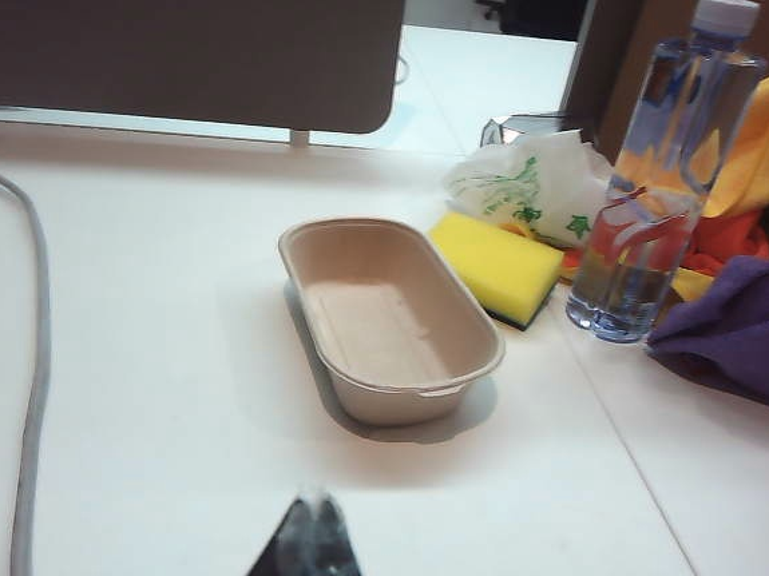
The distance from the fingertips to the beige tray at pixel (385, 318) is 13.7 in.
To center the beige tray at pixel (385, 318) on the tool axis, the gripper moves 0.7 in to the right and 7.0 in down.
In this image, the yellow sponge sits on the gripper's right.
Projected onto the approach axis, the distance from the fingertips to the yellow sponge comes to 13.1 in.
